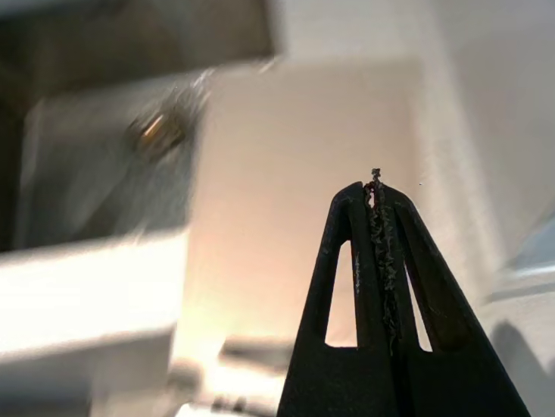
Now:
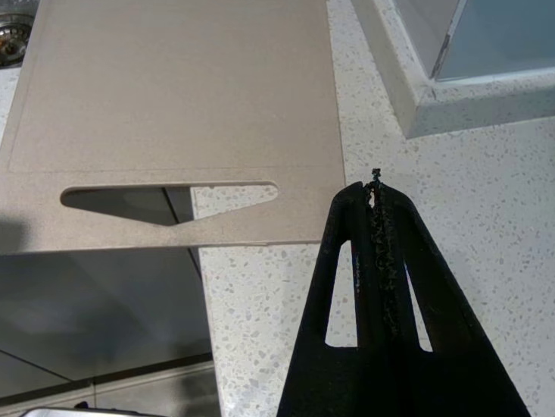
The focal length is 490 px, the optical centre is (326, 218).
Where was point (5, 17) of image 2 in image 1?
[161, 113]
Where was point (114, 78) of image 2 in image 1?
[256, 242]
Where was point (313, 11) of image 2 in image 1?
[412, 168]
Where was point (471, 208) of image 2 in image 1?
[537, 373]
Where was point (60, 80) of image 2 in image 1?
[218, 244]
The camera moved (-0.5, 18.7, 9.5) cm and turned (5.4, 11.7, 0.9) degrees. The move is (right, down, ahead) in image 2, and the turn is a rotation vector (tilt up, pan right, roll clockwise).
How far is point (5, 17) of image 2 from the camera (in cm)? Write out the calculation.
Same point in image 1: (161, 113)
Lens distortion: small
Without the rotation = (161, 113) rotated by (-5.4, -11.7, -0.9) degrees = (42, 156)
Parallax in y = 156 − 17 = 139 px
Pixels from centre = 156 − 218 = -62 px
Depth = (focal length × move down − pixels from centre × move ahead) ÷ parallax = (490 × 18.7 − (-62) × 9.5) ÷ 139 = (9163 − (-589)) ÷ 139 = 9752 ÷ 139 = 70.2 cm
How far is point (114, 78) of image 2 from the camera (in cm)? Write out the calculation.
Same point in image 1: (256, 242)
Lens distortion: small
Without the rotation = (256, 242) rotated by (-5.4, -11.7, -0.9) degrees = (149, 293)
Parallax in y = 293 − 78 = 215 px
Pixels from centre = 293 − 218 = 75 px
Depth = (focal length × move down − pixels from centre × move ahead) ÷ parallax = (490 × 18.7 − 75 × 9.5) ÷ 215 = (9163 − 712.5) ÷ 215 = 8450.5 ÷ 215 = 39.3 cm
